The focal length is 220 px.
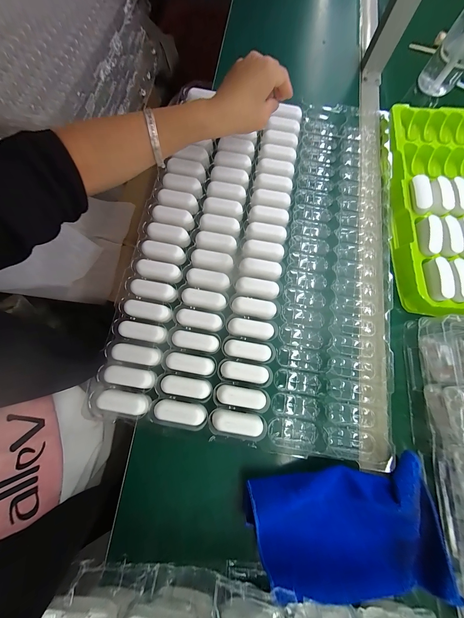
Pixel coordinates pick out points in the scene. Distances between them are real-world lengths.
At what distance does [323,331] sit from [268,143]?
13.22 inches

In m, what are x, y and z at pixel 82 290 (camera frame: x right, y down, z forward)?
(-0.403, -0.051, 0.590)

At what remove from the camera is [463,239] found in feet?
1.100

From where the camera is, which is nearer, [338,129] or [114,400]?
[114,400]

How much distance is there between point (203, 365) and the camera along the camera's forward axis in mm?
287

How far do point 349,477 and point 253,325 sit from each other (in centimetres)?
21.4

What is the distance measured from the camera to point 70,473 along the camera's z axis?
0.284 m

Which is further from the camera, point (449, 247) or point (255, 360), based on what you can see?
point (449, 247)

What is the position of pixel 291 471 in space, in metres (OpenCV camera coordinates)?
(0.076, 0.210, 0.282)

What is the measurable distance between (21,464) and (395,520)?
41.2 cm

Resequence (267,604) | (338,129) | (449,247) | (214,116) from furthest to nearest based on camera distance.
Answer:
(338,129), (449,247), (214,116), (267,604)

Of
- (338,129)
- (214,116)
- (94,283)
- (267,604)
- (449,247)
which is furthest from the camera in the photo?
(94,283)

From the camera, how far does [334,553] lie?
0.250 meters

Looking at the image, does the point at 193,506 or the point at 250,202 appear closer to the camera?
the point at 193,506

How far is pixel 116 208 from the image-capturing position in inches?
29.80

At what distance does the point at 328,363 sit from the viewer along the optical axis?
31.5cm

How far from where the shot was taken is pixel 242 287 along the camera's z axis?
0.318 meters

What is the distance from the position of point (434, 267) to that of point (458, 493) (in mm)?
304

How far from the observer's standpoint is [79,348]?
0.281 metres

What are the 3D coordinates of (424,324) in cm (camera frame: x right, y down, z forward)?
(27.5, 2.3, 31.2)

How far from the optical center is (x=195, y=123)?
277 millimetres

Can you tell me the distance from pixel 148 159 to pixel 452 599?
0.618 meters

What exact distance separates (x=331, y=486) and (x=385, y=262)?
0.318 metres
